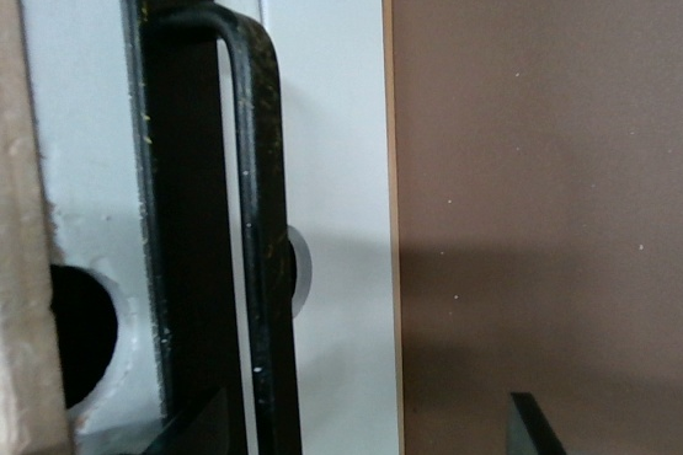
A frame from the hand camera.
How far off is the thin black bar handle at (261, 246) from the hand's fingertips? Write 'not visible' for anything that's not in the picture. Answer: 7.6 cm.
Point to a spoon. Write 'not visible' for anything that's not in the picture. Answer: not visible
